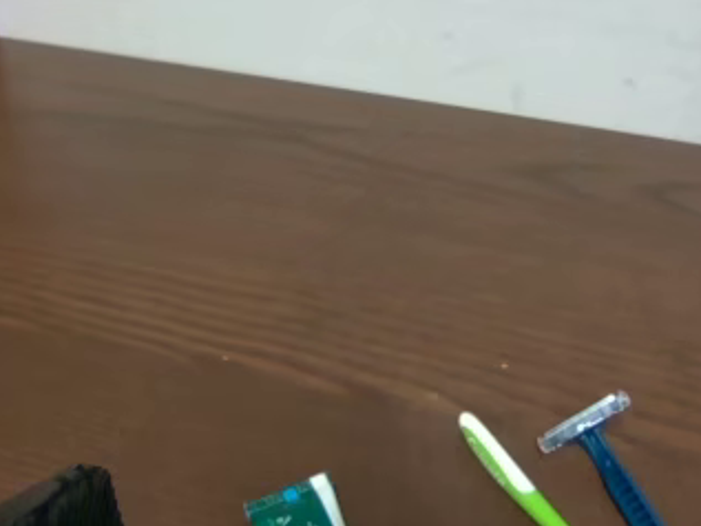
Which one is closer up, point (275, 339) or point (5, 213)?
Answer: point (275, 339)
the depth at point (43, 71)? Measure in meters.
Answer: around 0.653 meters
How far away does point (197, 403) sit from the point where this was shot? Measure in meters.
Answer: around 0.334 meters
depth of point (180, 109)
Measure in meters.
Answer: around 0.591 meters
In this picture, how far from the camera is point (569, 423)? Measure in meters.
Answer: around 0.312 meters
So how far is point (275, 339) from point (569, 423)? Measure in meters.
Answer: around 0.149 meters
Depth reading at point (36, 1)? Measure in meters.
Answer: around 0.681 meters
